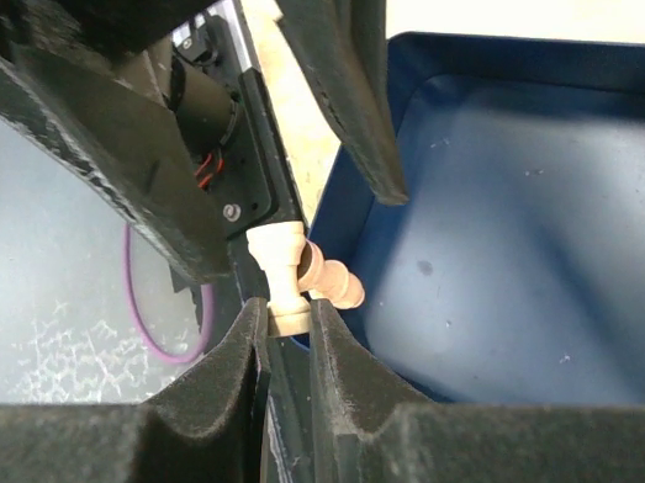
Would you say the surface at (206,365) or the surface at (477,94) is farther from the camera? The more distant is the surface at (477,94).
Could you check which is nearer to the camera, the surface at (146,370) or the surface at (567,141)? The surface at (567,141) is the nearer one.
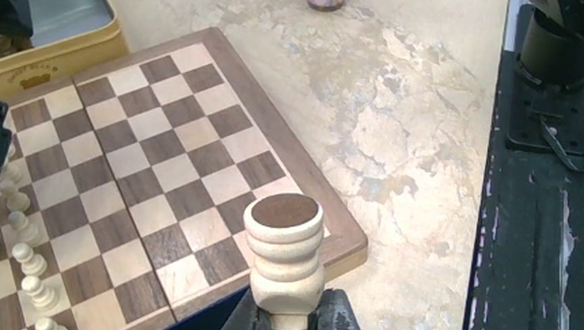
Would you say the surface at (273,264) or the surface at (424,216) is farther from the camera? The more distant is the surface at (424,216).
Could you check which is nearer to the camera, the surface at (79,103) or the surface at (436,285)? The surface at (436,285) is the nearer one.
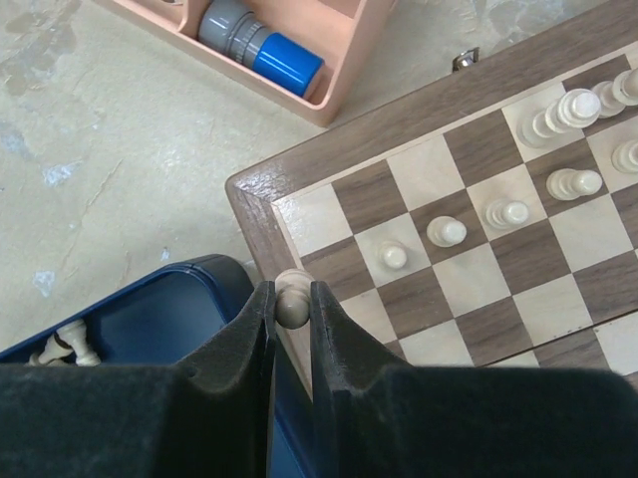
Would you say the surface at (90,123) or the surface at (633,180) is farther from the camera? The more distant is the surface at (90,123).
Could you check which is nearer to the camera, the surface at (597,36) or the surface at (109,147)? The surface at (597,36) is the nearer one.
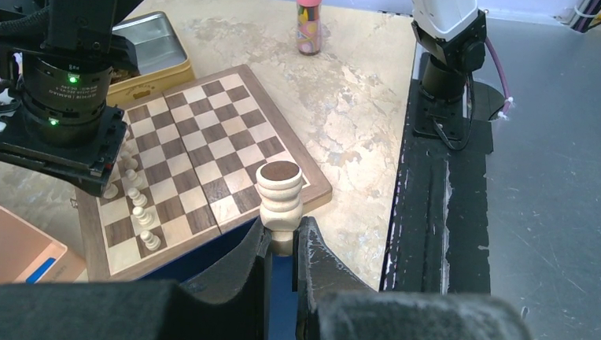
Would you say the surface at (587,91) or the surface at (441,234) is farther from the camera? The more distant is the surface at (587,91).
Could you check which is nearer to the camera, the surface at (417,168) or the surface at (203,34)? The surface at (417,168) is the nearer one.
